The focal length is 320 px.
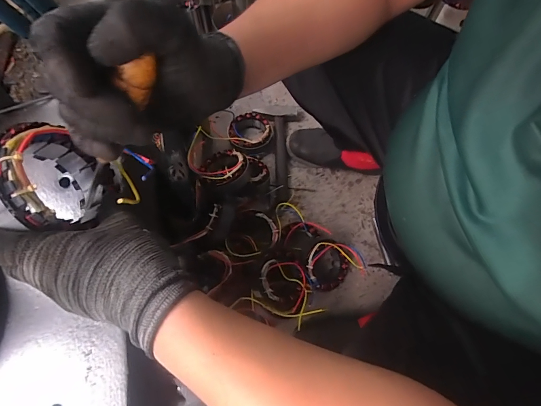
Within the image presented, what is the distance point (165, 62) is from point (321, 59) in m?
0.194

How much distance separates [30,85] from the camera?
50.9 cm

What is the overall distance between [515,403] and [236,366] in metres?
0.283

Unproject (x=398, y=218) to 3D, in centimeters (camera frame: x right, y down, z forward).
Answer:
(15.0, 1.8, 37.9)

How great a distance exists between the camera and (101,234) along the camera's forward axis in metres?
0.250

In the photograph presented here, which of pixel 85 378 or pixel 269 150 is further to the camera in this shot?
pixel 269 150

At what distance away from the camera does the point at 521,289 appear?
242 mm

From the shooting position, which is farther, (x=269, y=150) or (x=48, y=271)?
(x=269, y=150)

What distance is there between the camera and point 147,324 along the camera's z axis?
8.87 inches

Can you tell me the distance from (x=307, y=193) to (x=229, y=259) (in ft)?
0.944

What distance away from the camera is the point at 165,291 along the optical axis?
0.231m

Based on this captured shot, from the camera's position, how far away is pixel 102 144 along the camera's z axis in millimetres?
234

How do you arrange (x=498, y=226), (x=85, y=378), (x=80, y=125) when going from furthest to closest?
(x=85, y=378) > (x=498, y=226) > (x=80, y=125)

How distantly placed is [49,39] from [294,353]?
251 millimetres

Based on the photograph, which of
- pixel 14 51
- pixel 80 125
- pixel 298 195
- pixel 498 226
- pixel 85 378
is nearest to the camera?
pixel 80 125

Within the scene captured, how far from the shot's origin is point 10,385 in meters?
0.299

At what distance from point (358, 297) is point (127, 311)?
61.5cm

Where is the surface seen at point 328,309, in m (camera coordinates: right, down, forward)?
(0.132, 0.243, 0.735)

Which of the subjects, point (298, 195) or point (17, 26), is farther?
point (298, 195)

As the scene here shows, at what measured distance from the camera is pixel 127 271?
23.6 centimetres

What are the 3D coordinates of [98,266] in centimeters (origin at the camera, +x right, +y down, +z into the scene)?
(-12.6, 4.6, 23.7)

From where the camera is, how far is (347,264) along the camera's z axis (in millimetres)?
736

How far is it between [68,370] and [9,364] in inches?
2.31
